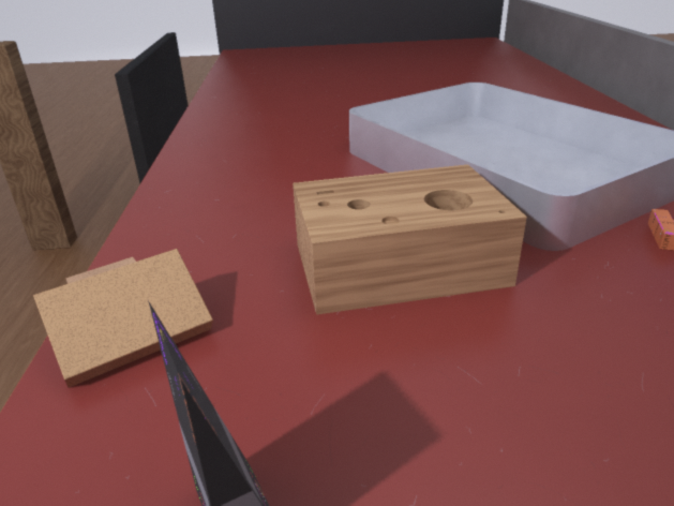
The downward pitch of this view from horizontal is 31°.
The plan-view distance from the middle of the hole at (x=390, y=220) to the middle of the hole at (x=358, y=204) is 4 cm.
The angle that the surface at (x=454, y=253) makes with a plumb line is 0°.
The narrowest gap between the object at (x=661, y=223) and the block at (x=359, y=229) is 16 cm.
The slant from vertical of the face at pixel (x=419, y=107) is 0°.
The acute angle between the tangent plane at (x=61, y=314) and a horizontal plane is 31°.
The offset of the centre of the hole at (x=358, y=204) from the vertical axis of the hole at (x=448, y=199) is 8 cm.
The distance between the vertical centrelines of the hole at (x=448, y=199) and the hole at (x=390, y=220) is 7 cm.
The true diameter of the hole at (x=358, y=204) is 2 cm.
